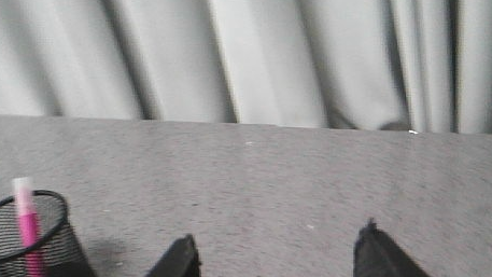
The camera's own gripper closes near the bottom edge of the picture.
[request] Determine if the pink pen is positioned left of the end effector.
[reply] Yep
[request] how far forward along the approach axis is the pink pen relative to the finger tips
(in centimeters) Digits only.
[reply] 33.3
